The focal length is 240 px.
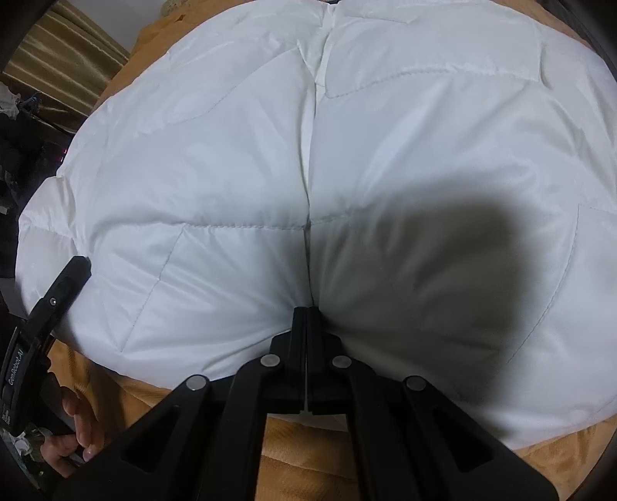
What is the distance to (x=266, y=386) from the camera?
0.068 m

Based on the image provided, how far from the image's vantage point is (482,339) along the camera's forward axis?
7.7 centimetres

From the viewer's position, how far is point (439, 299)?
0.090 meters

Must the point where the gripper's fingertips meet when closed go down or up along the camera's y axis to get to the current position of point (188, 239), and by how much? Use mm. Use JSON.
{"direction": "up", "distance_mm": 46}

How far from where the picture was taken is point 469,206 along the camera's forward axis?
0.083 m

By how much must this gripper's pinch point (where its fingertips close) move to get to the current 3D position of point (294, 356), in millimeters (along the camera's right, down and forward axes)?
(-5, -1, -50)

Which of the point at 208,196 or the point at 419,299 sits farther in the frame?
the point at 208,196

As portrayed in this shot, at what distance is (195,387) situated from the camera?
0.205 ft

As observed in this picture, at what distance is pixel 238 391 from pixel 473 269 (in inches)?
3.89

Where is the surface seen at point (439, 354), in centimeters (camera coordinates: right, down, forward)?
(6.0, 4.4, 8.7)

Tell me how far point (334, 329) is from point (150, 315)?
0.352 ft

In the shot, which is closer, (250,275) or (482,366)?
(482,366)

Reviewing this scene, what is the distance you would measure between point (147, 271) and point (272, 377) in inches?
4.16

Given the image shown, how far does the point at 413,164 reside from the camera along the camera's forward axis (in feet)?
0.321

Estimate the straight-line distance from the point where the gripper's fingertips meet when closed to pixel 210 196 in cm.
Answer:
9.3

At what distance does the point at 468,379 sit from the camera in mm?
77

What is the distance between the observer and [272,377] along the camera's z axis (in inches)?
2.82

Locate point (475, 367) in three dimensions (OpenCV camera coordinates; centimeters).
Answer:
(7.5, 4.9, 7.6)

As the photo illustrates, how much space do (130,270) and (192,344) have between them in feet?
0.214

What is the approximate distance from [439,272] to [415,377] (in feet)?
0.154

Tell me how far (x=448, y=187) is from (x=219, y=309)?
12.6 centimetres

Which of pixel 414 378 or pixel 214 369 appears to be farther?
pixel 214 369

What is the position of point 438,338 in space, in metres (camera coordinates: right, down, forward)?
(0.059, 0.036, 0.089)

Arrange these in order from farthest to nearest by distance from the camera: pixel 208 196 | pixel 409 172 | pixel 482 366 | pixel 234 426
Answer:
pixel 208 196 > pixel 409 172 > pixel 482 366 > pixel 234 426

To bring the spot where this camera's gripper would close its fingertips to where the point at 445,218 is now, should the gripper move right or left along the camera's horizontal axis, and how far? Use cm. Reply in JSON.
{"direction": "right", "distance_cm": 6.0}

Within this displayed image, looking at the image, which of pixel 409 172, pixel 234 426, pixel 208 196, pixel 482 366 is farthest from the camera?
pixel 208 196

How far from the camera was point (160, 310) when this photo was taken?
4.64 inches
